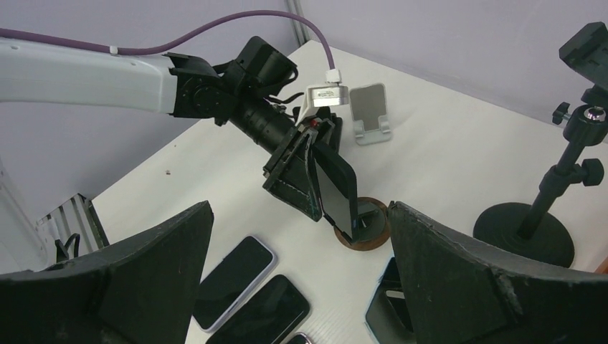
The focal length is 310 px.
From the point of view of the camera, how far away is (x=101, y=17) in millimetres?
600

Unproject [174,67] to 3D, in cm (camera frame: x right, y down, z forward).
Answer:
(-14.4, -12.0, 34.8)

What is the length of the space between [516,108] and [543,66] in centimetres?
9.2

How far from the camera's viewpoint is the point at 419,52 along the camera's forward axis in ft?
2.105

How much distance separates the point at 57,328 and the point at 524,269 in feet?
0.316

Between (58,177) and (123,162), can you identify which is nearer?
(58,177)

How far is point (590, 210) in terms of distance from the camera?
418mm

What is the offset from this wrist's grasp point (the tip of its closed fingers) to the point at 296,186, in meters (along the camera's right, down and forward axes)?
(-0.006, 0.001, 0.248)

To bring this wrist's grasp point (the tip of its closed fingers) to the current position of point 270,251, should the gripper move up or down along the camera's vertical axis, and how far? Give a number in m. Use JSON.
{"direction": "down", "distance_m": 0.109}

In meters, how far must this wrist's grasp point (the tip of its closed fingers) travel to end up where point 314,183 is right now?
0.240

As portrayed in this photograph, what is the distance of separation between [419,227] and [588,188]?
48.7 centimetres

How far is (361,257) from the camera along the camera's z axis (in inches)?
18.13

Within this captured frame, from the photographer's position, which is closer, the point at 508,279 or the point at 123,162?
the point at 508,279

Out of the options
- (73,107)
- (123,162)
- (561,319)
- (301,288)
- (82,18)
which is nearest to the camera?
(561,319)

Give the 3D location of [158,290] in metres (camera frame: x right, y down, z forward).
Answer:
(-0.044, 0.036, 0.095)

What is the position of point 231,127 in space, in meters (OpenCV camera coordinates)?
(-0.168, -0.108, 0.730)

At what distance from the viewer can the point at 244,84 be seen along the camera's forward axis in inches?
15.39

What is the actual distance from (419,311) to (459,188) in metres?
0.431

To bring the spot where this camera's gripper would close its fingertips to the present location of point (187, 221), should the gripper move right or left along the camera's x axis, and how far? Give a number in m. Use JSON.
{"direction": "left", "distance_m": 0.042}

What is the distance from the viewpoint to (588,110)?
256mm

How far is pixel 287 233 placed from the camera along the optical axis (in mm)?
518

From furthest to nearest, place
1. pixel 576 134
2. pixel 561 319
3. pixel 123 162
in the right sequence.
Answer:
pixel 123 162
pixel 576 134
pixel 561 319

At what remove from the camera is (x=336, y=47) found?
0.831 meters

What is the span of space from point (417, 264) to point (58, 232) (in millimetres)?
799

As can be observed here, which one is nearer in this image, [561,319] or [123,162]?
[561,319]

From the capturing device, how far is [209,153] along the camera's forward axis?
27.40 inches

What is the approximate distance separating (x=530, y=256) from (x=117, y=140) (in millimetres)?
828
